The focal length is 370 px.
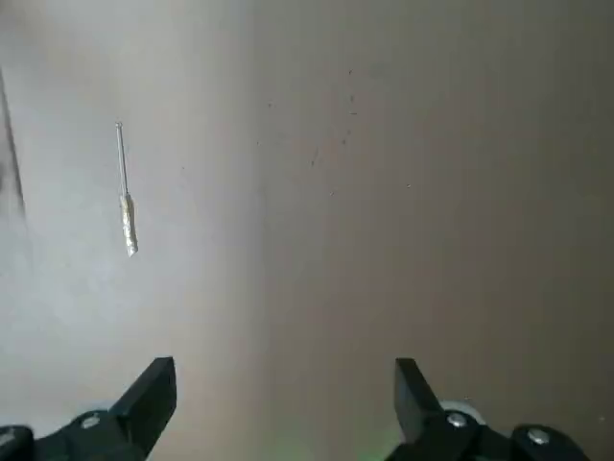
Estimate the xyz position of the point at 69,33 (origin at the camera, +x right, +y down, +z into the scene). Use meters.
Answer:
(-0.333, -0.277, 0.514)

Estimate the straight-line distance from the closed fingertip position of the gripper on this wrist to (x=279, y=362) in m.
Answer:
0.483

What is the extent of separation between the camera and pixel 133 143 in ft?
1.779

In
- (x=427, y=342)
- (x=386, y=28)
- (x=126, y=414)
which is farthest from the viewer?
(x=427, y=342)

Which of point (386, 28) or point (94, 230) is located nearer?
point (386, 28)

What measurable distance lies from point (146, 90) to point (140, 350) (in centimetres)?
40.8

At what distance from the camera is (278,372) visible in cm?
61.4

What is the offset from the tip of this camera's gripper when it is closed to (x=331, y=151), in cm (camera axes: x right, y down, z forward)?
(4.2, -17.2, 38.5)

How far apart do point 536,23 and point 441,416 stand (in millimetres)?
590

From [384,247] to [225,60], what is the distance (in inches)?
13.95

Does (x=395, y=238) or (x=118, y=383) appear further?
(x=118, y=383)

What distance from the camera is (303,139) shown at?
1.763 ft

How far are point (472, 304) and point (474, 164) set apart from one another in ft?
0.717

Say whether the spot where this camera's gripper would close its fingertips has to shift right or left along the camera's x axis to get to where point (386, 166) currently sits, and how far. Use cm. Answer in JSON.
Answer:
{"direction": "right", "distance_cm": 12.2}

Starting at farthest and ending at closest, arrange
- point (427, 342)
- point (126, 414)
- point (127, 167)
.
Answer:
point (427, 342)
point (127, 167)
point (126, 414)

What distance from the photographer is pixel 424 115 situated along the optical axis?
528 mm

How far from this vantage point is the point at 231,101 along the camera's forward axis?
52.8 cm

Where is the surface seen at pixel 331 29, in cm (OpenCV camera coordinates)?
(3.2, -27.8, 50.6)

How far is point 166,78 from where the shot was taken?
0.523 metres

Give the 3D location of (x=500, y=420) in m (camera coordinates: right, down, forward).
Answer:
(0.325, 0.318, 0.624)

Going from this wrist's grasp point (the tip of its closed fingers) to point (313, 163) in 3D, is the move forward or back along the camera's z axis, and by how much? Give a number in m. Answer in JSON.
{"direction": "forward", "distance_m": 0.389}

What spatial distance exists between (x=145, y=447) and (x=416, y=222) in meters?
0.503

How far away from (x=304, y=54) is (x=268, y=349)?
0.451 metres

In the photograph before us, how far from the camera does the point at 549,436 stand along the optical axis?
88 mm

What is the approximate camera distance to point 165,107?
531 mm

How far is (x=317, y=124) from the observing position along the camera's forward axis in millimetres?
533

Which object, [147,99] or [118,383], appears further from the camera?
[118,383]
